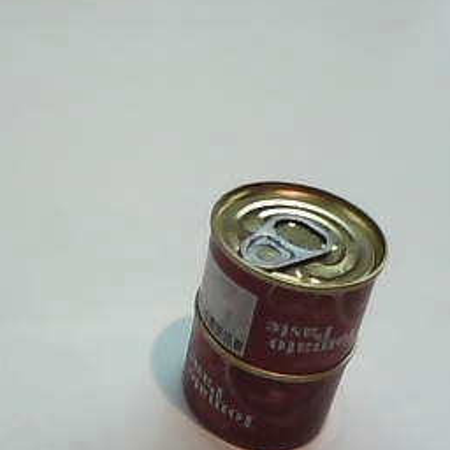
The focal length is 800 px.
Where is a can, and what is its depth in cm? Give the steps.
Position in the image: (294, 254)
Endpoints: (274, 372), (306, 186)
Apparent size = sqrt((306 - 274)^2 + (372 - 186)^2) = 189 px
Physical size: about 6.2 cm
Distance from the camera = focal length * physical size / apparent size = 800 * 6.2 / 189 = 26.2 cm
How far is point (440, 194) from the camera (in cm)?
40.9
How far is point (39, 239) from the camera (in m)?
0.34
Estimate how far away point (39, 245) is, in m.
0.34
